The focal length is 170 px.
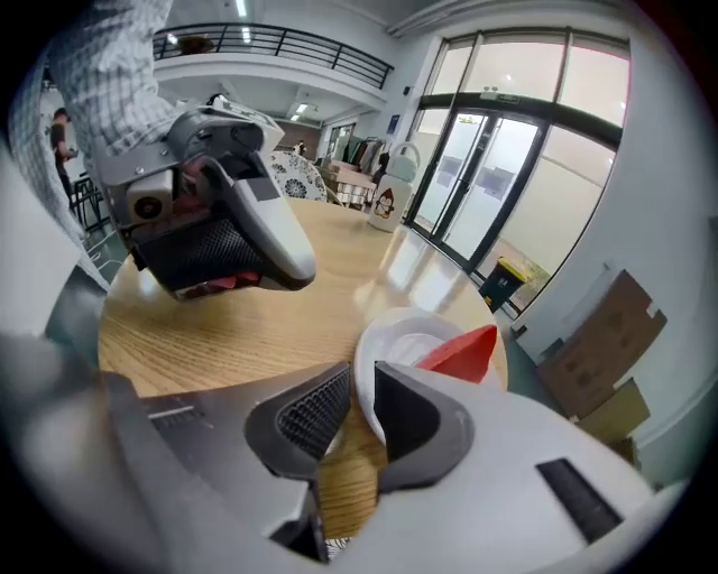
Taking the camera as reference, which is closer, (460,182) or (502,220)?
(502,220)

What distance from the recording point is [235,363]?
91 millimetres

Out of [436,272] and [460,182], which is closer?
[436,272]

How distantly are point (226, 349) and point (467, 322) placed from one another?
260 mm

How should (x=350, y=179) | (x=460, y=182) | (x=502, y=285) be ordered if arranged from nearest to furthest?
(x=502, y=285) < (x=460, y=182) < (x=350, y=179)

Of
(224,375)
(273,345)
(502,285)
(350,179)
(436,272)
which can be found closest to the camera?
(224,375)

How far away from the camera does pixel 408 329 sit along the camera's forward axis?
15.6 centimetres

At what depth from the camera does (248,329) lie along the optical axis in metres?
0.113

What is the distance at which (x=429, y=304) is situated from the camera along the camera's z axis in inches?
8.20

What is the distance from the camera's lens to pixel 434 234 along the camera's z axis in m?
2.652

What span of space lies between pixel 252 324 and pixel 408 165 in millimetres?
391

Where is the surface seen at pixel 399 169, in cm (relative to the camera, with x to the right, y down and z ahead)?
(8.8, -24.0, 32.2)

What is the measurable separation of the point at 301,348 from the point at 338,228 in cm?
25.4

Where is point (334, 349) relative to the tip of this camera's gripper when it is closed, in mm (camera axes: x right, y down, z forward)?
(-12, -1, 18)

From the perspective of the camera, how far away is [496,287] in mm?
1525

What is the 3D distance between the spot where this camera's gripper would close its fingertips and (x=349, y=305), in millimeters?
66

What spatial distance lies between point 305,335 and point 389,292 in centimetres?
11.5

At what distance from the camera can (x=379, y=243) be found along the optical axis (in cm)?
31.7

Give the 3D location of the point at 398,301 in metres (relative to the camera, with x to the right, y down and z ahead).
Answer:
(0.046, 0.023, 0.194)

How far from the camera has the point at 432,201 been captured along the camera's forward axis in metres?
2.635

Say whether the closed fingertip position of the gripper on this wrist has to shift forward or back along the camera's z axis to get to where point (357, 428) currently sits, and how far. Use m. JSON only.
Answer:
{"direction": "back", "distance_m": 0.022}

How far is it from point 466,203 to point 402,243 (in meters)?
2.543

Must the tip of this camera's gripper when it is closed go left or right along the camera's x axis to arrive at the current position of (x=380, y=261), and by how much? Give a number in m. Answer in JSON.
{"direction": "right", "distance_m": 0.041}

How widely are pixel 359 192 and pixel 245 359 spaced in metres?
3.275

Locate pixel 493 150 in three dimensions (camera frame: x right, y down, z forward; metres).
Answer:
(1.824, -1.780, 1.600)

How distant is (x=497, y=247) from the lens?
5.974 ft

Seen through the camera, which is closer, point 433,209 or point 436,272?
point 436,272
